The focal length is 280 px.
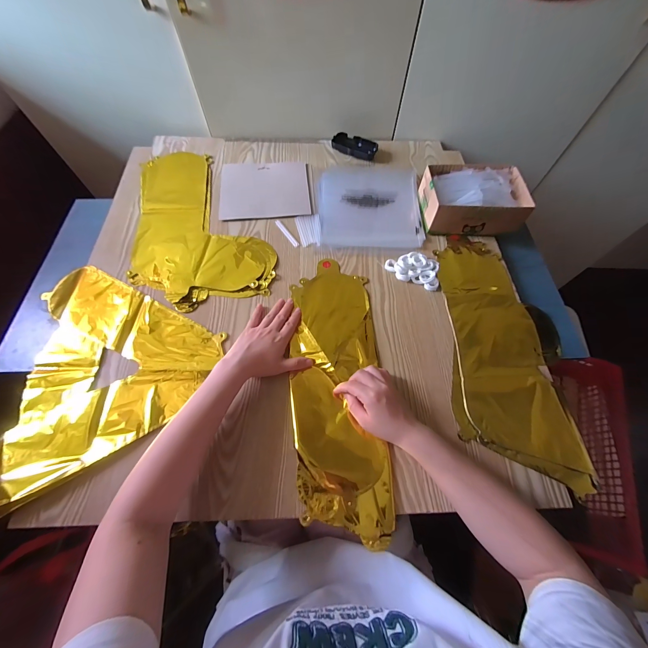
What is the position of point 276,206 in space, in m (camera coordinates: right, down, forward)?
(-0.105, -0.257, 0.622)

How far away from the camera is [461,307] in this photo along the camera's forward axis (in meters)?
0.51

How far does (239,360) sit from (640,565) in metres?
0.92

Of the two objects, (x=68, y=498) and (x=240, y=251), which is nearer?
(x=68, y=498)

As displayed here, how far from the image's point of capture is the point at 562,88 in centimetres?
67.3

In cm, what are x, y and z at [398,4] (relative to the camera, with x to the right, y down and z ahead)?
(14.4, -62.1, 55.3)

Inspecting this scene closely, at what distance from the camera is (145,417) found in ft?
1.36

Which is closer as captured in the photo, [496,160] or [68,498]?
[68,498]

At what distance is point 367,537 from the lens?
35.1 centimetres

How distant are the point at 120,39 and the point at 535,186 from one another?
115.2cm

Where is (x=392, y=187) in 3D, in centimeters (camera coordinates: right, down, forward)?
(15.7, -31.1, 64.7)

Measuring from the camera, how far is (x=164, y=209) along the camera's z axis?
61.0 centimetres

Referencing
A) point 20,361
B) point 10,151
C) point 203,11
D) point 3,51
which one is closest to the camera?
point 20,361

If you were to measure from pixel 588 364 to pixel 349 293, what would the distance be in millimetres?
790

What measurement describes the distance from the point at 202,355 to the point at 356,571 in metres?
0.38

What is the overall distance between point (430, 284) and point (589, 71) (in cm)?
63.5

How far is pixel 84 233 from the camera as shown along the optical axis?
0.63 m

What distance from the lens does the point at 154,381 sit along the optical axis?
44.2 centimetres

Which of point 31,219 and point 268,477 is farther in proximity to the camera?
point 31,219

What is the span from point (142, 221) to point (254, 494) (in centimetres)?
56.6

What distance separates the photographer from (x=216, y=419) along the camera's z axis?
0.38m

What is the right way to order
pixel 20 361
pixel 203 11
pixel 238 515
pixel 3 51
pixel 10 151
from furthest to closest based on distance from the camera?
pixel 10 151 → pixel 3 51 → pixel 203 11 → pixel 20 361 → pixel 238 515

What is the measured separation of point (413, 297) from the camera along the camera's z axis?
52.2cm
